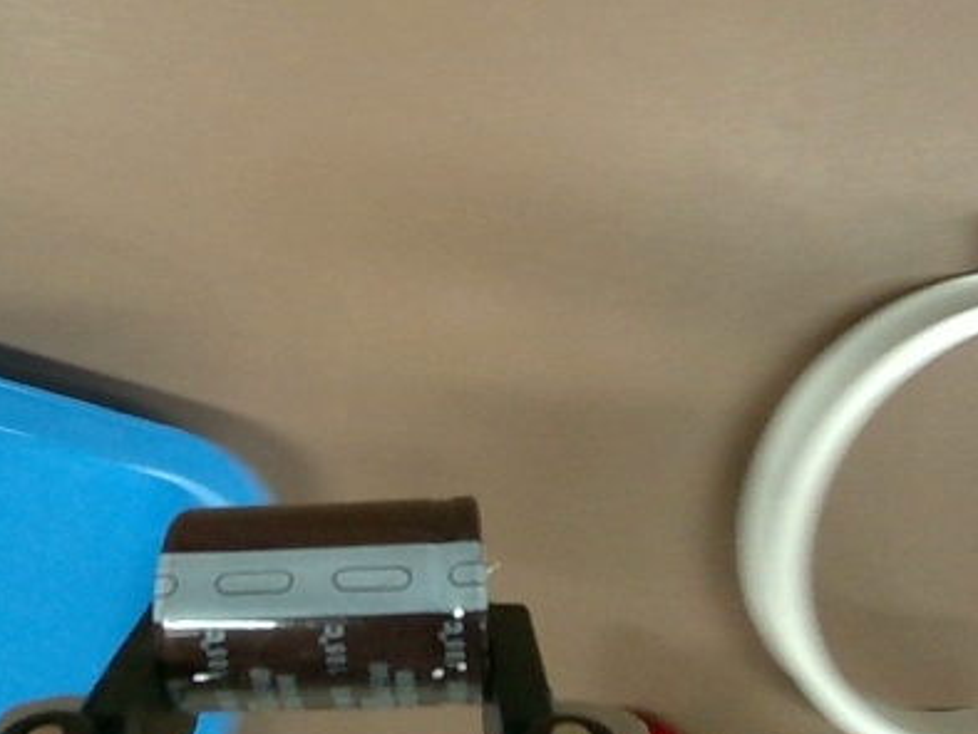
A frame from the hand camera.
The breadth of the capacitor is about 0.029 m.
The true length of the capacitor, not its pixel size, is 0.047 m.
